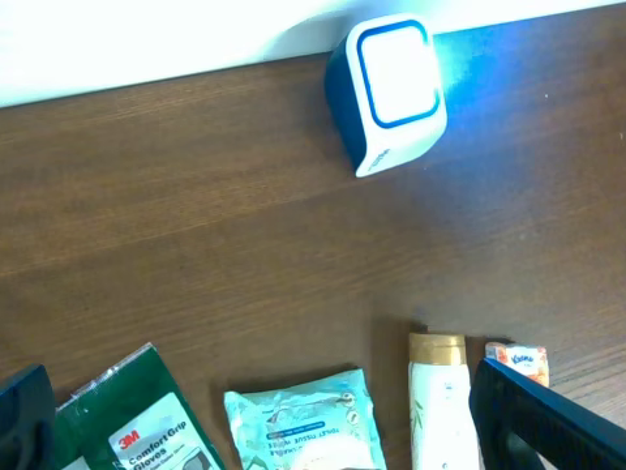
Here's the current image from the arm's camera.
Determine the displacement, expressed in the gripper frame, that brings the fingertips to the white tube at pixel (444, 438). In m, please.
right by 0.152, down by 0.238 and forward by 0.173
Report the distance the pack at pixel (303, 426) lies ahead of the fingertips along the gripper's heading. In m, please. Digits only.
0.167
Is it an upward or downward move in the gripper's image to point at the pack at pixel (303, 426)?
down
The pack at pixel (303, 426) sits on which side of the fingers, left or right?
right
